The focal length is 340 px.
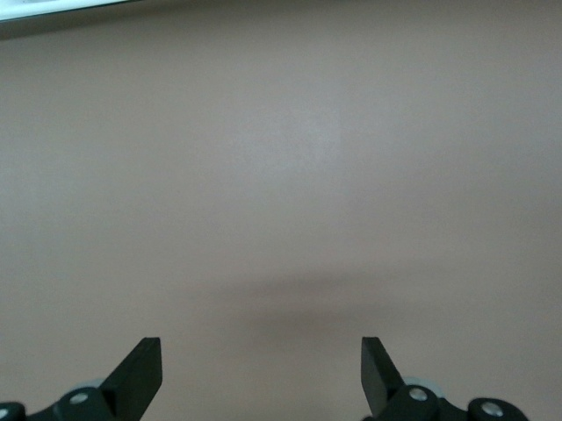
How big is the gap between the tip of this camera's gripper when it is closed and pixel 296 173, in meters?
0.49

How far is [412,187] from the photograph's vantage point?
617 millimetres

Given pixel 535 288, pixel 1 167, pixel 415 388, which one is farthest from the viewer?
pixel 1 167

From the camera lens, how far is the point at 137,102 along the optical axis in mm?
645

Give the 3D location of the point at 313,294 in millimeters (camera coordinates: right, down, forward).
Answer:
(55, 151, 645)

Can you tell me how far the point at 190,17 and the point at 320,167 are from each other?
0.37m

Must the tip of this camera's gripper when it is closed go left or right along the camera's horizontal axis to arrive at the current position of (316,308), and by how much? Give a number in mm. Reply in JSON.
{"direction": "right", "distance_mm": 73}

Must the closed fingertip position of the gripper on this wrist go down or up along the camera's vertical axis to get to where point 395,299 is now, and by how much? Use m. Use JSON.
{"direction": "down", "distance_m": 0.097}

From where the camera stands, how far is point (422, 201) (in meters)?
0.62

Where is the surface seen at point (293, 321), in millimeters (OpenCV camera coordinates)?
(19, 206, 652)

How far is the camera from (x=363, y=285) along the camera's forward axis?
636 millimetres

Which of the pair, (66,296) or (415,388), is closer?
(415,388)

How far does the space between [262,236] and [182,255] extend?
6.43 inches

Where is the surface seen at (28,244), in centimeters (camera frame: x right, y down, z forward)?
(-51.7, 6.1, 68.3)

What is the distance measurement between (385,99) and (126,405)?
24.04 inches

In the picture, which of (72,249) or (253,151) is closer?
(253,151)

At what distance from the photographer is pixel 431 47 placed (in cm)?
59.8

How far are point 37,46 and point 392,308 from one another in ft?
2.77

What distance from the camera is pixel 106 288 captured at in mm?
677

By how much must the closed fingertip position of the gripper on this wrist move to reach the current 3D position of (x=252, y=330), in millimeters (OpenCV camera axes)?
(-50, 163, 495)

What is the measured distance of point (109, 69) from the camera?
0.65 metres

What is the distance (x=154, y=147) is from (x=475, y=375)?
29.30 inches

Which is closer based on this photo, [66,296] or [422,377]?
[422,377]

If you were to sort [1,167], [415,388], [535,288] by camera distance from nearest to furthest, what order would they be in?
[415,388] < [535,288] < [1,167]

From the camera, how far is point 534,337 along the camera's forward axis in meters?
0.62

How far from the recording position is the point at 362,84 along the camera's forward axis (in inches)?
24.06

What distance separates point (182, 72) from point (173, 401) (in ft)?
2.12
